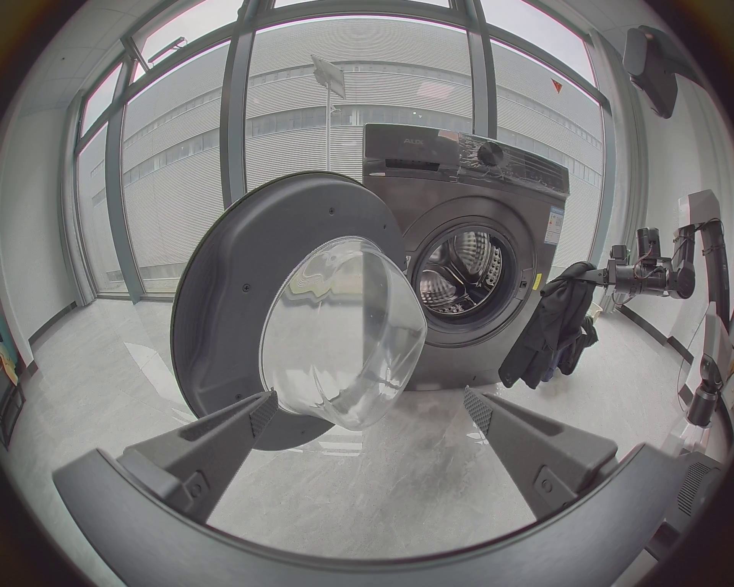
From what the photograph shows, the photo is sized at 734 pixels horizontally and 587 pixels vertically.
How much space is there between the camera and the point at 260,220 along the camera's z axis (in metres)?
0.158

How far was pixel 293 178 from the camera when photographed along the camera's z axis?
0.189 m

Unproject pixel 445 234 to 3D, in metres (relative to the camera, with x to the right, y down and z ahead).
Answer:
(0.192, -0.142, 0.454)

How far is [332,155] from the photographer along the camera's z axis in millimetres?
1014

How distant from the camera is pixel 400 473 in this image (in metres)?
0.444

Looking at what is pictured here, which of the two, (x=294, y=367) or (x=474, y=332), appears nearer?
(x=294, y=367)

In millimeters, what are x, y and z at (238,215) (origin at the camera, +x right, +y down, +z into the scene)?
(-114, -69, 151)

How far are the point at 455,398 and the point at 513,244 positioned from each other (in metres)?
0.591

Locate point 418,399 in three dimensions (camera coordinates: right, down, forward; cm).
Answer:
(19.5, 40.4, 68.9)

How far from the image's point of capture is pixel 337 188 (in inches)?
8.60

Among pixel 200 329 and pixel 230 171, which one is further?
pixel 230 171

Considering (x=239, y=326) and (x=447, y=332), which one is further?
(x=447, y=332)

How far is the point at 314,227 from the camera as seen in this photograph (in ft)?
0.690

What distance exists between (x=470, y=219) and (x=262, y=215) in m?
0.465

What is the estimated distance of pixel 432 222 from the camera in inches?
17.73

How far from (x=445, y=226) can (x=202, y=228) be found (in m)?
1.439

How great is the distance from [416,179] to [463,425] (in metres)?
0.769

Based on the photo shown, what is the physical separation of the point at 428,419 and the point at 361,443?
24.7cm

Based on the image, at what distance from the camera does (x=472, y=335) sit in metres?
0.589

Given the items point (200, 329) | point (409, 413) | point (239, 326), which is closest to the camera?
point (200, 329)

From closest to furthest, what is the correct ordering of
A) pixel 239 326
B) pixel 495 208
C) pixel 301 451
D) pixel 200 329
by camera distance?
1. pixel 200 329
2. pixel 239 326
3. pixel 495 208
4. pixel 301 451

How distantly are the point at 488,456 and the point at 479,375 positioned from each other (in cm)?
30.0

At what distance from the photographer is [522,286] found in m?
0.513
